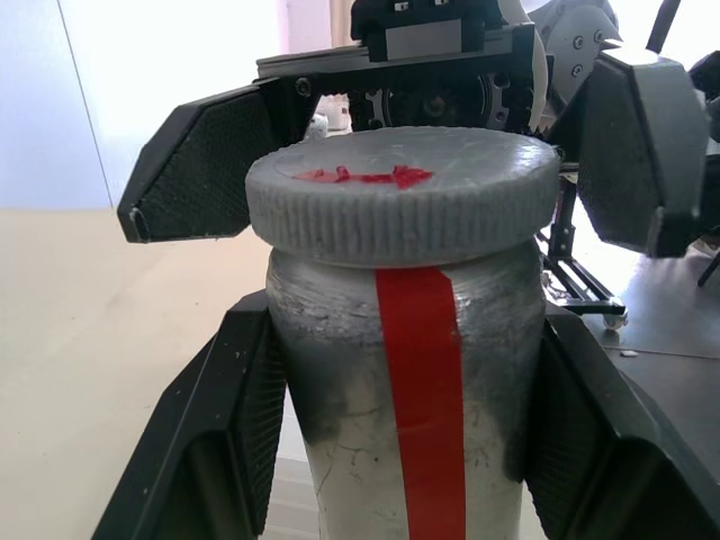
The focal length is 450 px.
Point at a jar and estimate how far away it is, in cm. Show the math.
Position in the image: (338, 451)
Opposite edges: (277, 333), (542, 333)
Span in the image = 542 - 277 = 265 px
Physical span ≈ 4.1 cm
Depth = focal length × physical span / span in the image = 450 × 4.1 / 265 = 7.0 cm
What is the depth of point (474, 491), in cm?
7.2
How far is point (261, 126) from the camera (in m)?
0.101
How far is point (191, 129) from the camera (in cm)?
7.4
